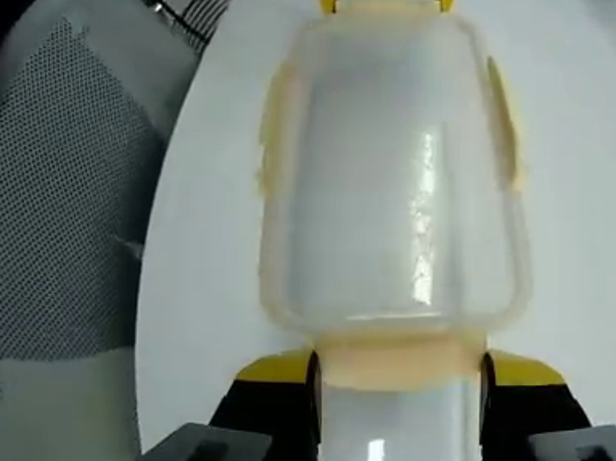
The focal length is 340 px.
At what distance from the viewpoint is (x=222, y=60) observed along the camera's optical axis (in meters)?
0.294

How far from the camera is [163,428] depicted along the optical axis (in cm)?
21.0

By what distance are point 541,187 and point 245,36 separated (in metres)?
0.309

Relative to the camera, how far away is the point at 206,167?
261 millimetres

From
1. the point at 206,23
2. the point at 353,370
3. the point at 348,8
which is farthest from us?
the point at 206,23

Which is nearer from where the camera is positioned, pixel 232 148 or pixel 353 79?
pixel 353 79

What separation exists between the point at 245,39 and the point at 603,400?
0.454 meters

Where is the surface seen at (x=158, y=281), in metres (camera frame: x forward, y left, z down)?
(0.241, 0.116, 0.040)

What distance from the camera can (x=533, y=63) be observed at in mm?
251

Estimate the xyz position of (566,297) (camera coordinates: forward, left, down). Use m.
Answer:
(0.192, -0.183, 0.054)

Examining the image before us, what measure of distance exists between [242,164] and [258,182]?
0.021 metres

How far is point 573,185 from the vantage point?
21.3 centimetres

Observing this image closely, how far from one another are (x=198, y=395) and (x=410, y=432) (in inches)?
5.72

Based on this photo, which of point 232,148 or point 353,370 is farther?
point 232,148

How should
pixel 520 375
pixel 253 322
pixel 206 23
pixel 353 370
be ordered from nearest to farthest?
pixel 520 375
pixel 353 370
pixel 253 322
pixel 206 23

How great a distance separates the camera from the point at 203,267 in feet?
0.782

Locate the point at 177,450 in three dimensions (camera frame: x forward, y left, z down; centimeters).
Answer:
(5.9, 3.1, 4.7)

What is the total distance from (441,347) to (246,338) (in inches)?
5.66

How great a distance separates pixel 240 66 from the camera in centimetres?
28.8

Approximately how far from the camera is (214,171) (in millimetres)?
259

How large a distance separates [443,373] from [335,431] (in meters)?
0.120

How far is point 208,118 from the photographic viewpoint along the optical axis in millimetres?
275
